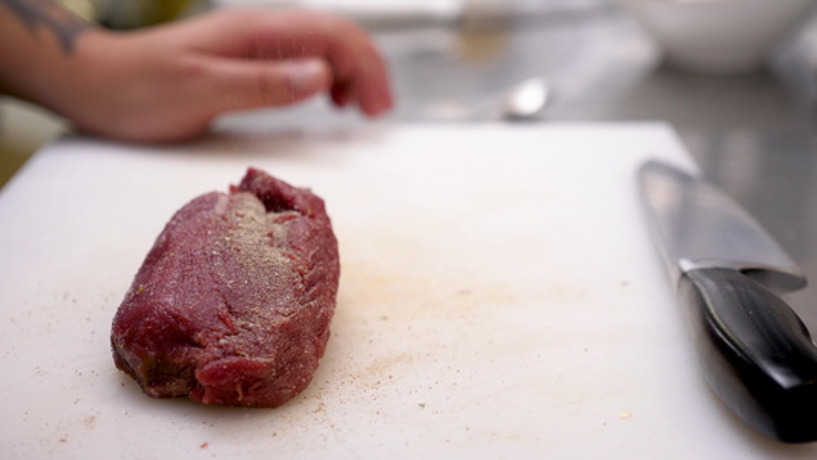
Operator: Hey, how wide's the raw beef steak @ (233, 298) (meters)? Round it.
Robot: 0.09 m
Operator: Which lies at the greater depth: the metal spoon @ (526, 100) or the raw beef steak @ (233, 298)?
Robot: the metal spoon
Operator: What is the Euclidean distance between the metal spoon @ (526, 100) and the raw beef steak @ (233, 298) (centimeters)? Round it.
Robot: 34 cm
